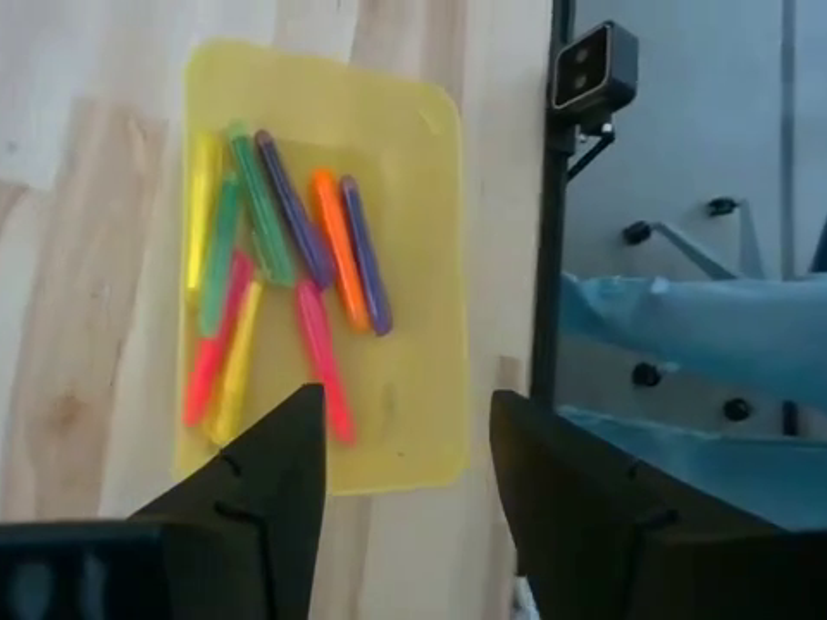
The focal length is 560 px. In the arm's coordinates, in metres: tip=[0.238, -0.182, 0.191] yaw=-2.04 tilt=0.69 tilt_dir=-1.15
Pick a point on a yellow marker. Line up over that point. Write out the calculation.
Yellow marker: at (224, 422)
Going straight down, the gripper lands at: (216, 410)
Offset right in the image ≈ 0.004 m
Offset up in the image ≈ -0.006 m
Image right, in the arm's axes = (cos(yaw), sin(yaw)) = (cos(-2.04), sin(-2.04)) = (-0.452, -0.892)
Image up, in the arm's axes = (-sin(yaw), cos(yaw)) = (0.892, -0.452)
Move = offset right · image right + offset up · image up = 0.004 · (-0.452, -0.892) + (-0.006) · (0.892, -0.452) = (-0.007, -0.001) m
Target = tip + move = (0.238, -0.182) + (-0.007, -0.001) = (0.231, -0.183) m
Distance to move = √((-0.007)² + (-0.001)²) = 0.007 m
Lined up before the move (within 0.02 m)? 0.007 < 0.02, so yes
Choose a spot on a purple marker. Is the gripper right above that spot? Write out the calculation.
Purple marker: at (350, 190)
Going straight down, the gripper lands at: (216, 410)
Offset right in the image ≈ 0.065 m
Offset up in the image ≈ 0.118 m
Image right, in the arm's axes = (cos(yaw), sin(yaw)) = (cos(-2.04), sin(-2.04)) = (-0.452, -0.892)
Image up, in the arm's axes = (-sin(yaw), cos(yaw)) = (0.892, -0.452)
Move = offset right · image right + offset up · image up = 0.065 · (-0.452, -0.892) + 0.118 · (0.892, -0.452) = (0.076, -0.111) m
Target = tip + move = (0.238, -0.182) + (0.076, -0.111) = (0.314, -0.293) m
Distance to move = √(0.076² + (-0.111)²) = 0.135 m
Lined up (within 0.02 m)? 0.135 ≥ 0.02, so no
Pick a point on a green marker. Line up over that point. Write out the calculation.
Green marker: at (274, 255)
Going straight down, the gripper lands at: (216, 410)
Offset right in the image ≈ 0.025 m
Offset up in the image ≈ 0.078 m
Image right, in the arm's axes = (cos(yaw), sin(yaw)) = (cos(-2.04), sin(-2.04)) = (-0.452, -0.892)
Image up, in the arm's axes = (-sin(yaw), cos(yaw)) = (0.892, -0.452)
Move = offset right · image right + offset up · image up = 0.025 · (-0.452, -0.892) + 0.078 · (0.892, -0.452) = (0.058, -0.058) m
Target = tip + move = (0.238, -0.182) + (0.058, -0.058) = (0.296, -0.240) m
Distance to move = √(0.058² + (-0.058)²) = 0.082 m
Lined up before the move (within 0.02 m)? 0.082 ≥ 0.02, so no
